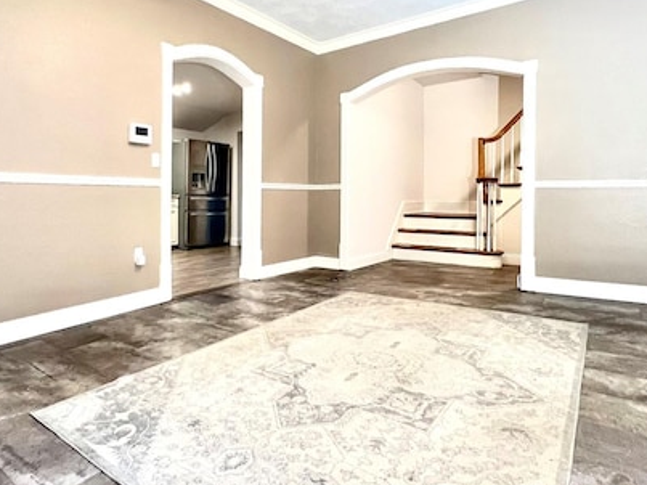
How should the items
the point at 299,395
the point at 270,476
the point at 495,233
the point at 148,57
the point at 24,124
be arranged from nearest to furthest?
the point at 270,476, the point at 299,395, the point at 24,124, the point at 148,57, the point at 495,233

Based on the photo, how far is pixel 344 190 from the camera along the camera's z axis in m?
4.94

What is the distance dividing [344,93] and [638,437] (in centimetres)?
415

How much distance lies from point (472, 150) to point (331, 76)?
3.17m

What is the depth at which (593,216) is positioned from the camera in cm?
374

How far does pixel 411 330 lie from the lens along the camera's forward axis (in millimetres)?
2812

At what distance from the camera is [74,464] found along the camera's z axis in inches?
52.0

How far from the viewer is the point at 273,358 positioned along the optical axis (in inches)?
88.1

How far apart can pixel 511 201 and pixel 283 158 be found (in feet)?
11.5

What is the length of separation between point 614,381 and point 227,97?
6.23 meters

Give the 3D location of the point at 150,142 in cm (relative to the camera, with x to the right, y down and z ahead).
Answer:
(-144, -83, 305)

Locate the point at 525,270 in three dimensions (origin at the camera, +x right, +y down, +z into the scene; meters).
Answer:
(1.90, 0.23, 4.06)

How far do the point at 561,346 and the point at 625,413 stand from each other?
0.77 metres

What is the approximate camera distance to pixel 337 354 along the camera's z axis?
235 cm

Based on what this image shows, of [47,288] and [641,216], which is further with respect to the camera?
[641,216]

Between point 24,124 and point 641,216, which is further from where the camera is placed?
point 641,216

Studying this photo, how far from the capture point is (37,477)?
1252mm

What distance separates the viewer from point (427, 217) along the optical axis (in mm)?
6380

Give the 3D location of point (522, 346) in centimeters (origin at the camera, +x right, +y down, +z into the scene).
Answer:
(115, 59, 255)

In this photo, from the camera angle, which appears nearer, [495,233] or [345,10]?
[345,10]

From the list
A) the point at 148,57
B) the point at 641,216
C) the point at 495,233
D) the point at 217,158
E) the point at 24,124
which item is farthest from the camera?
the point at 217,158

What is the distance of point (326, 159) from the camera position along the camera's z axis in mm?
5011

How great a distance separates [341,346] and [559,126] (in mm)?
2976
